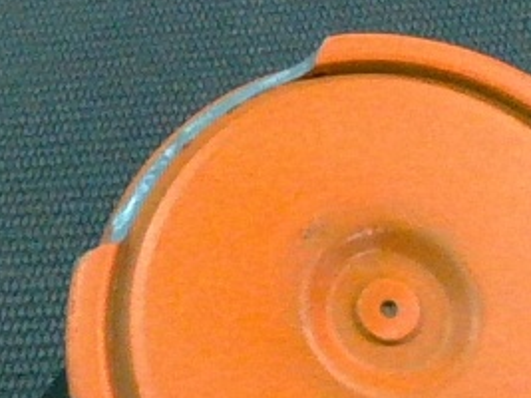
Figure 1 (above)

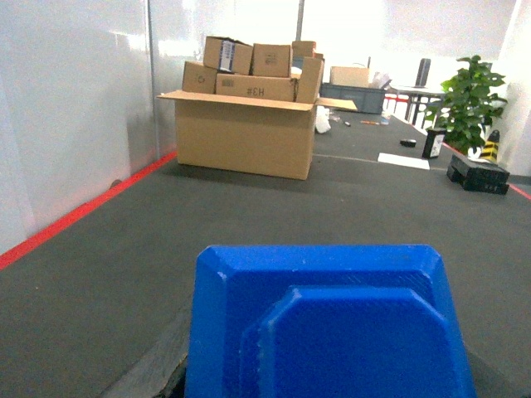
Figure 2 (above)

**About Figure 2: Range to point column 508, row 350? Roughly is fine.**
500 millimetres

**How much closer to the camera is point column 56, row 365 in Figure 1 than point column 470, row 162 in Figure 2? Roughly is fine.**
1030 millimetres

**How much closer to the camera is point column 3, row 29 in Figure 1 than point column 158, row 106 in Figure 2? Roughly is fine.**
1026 millimetres

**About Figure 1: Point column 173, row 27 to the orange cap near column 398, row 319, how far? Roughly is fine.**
119 millimetres

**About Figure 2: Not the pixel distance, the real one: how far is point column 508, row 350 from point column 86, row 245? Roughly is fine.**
761 millimetres

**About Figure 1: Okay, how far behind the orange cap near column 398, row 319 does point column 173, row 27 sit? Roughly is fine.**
105 millimetres

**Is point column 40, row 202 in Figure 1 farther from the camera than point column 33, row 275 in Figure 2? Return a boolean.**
false

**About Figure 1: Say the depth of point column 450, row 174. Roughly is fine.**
69 millimetres

